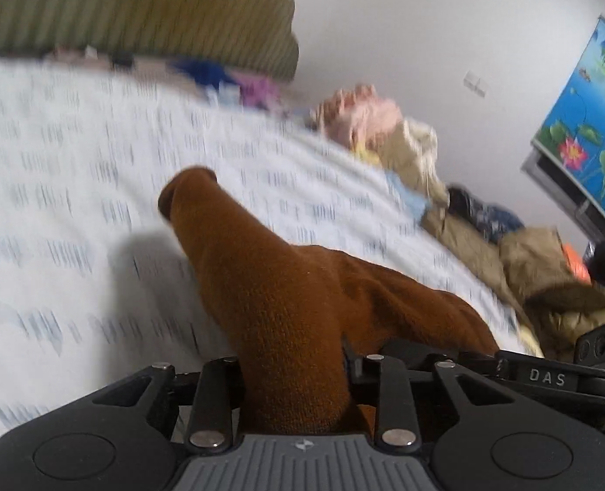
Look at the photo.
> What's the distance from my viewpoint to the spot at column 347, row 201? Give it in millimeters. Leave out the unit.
526
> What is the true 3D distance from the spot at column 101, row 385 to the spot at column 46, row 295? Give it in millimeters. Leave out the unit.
78
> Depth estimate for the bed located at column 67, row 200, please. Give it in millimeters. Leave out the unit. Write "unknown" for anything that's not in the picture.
241
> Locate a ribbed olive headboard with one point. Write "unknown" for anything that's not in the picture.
column 133, row 13
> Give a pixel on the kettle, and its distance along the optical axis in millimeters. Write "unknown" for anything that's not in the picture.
unknown
